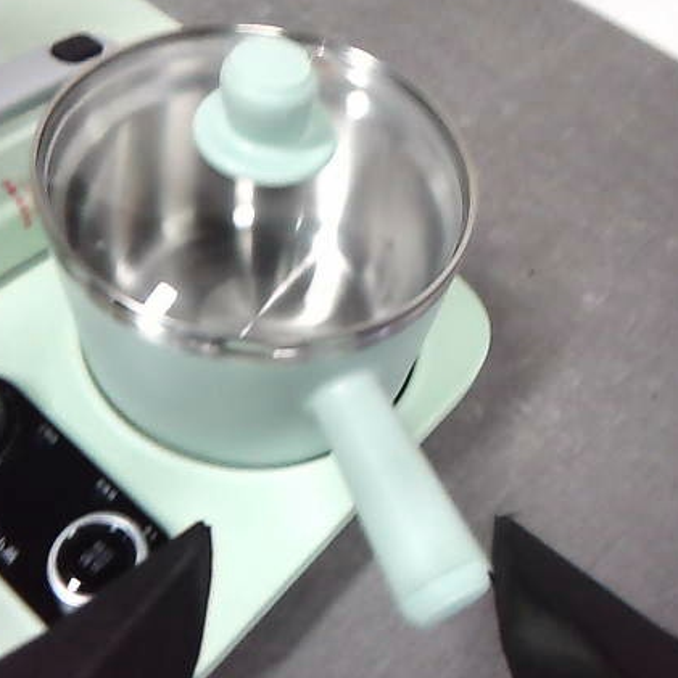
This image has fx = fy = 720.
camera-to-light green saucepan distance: 22 cm
